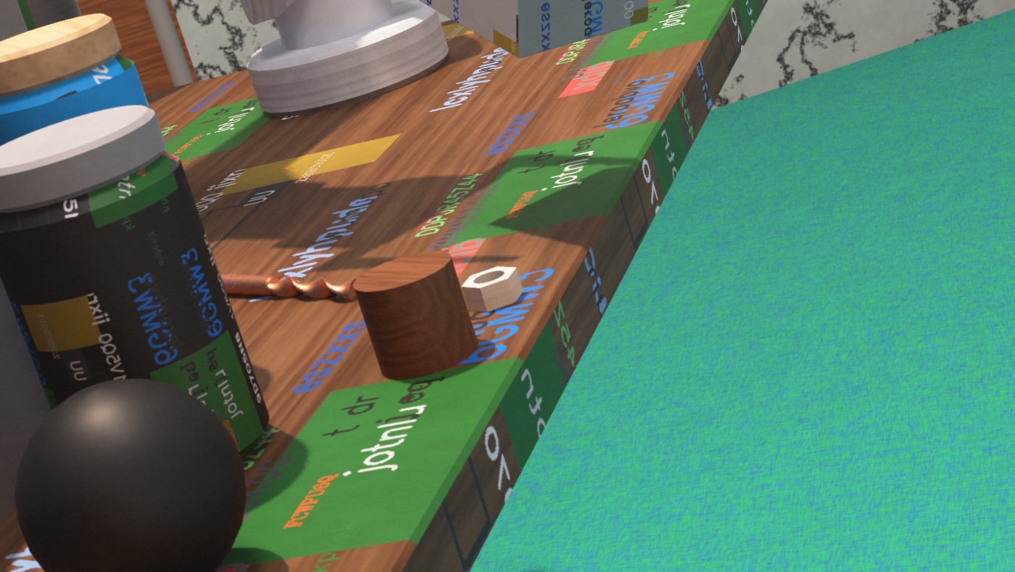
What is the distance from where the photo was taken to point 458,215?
929 mm

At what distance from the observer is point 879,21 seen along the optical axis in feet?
14.542

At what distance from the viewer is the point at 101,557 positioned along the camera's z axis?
0.581 m

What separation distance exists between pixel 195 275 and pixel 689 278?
2748 mm

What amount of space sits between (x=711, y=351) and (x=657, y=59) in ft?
6.473

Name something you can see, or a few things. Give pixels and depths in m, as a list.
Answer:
- cylinder (416, 315): 0.731 m
- nut (492, 289): 0.784 m

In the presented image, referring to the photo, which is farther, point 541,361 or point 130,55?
point 130,55

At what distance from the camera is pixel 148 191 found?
26.52 inches

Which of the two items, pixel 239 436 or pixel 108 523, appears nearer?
pixel 108 523

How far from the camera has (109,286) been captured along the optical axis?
0.670 m

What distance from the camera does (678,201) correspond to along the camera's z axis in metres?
3.843

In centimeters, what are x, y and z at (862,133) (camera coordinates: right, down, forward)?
(66.7, -28.6, 391.3)

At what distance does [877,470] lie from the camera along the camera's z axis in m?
2.522

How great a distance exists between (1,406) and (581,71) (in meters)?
0.481

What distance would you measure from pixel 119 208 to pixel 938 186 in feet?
9.669

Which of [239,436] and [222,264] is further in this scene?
[222,264]

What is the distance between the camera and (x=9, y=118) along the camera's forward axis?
75.2 cm

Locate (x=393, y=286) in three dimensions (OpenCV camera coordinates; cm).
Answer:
(-4.0, 0.0, 73.0)
